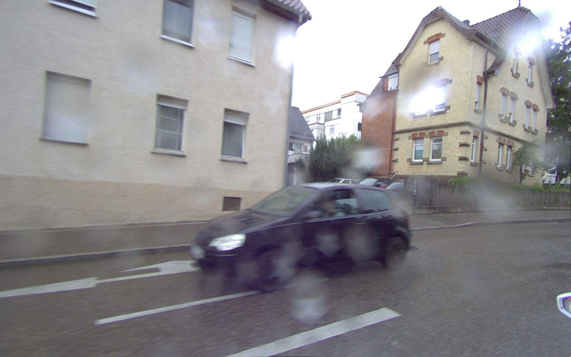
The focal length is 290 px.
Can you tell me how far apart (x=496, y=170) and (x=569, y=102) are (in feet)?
45.3

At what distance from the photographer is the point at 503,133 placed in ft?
62.9

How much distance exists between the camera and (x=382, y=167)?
850 inches

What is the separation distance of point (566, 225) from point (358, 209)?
1118 centimetres

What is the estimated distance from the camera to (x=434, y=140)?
21.8 metres

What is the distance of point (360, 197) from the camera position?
20.6 feet

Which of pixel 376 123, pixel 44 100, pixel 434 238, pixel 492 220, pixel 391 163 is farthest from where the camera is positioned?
pixel 376 123

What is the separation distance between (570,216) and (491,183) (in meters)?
4.41

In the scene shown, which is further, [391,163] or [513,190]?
[391,163]

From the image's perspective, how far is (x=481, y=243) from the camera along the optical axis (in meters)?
7.34

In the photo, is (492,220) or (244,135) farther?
(492,220)

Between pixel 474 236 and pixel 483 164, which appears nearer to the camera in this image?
pixel 474 236

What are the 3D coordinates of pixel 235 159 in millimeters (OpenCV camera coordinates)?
(-1619, -642, 9131)

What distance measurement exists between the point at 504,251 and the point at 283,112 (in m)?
7.14

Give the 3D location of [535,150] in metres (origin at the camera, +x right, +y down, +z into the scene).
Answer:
(18.88, -2.16, 22.30)

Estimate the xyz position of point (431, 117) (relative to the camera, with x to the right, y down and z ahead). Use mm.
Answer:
(9130, -3876, 18615)

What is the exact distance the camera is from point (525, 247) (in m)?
6.98

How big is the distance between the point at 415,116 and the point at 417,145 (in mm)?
1901

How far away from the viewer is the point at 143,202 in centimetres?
774

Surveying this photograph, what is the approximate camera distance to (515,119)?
66.4 feet

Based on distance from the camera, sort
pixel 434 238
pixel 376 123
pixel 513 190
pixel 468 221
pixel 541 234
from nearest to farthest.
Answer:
1. pixel 434 238
2. pixel 541 234
3. pixel 468 221
4. pixel 513 190
5. pixel 376 123

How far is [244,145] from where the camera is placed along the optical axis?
31.0ft

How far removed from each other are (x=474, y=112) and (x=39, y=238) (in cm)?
2070
